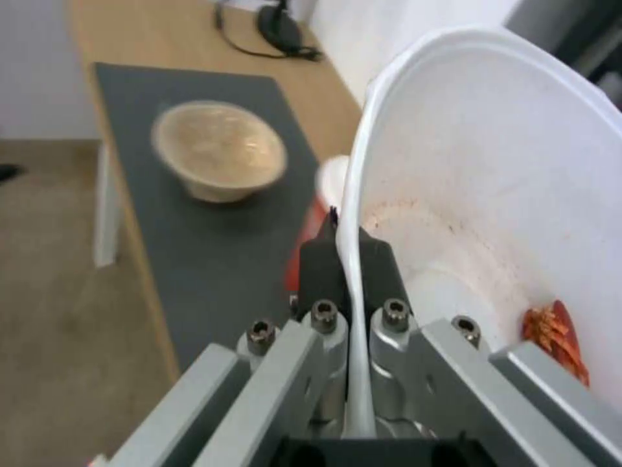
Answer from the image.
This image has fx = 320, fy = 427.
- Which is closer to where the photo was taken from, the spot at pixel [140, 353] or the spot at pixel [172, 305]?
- The closer one is the spot at pixel [172, 305].
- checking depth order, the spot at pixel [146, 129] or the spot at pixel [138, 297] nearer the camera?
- The spot at pixel [146, 129] is the nearer one.
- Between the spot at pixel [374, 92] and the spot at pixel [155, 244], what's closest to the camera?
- the spot at pixel [374, 92]
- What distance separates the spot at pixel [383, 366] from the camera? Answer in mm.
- Approximately 92 millimetres.
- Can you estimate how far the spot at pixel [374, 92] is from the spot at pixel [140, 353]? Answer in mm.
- It comes to 1150 millimetres.
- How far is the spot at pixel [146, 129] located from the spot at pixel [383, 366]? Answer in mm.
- It comes to 571 millimetres.
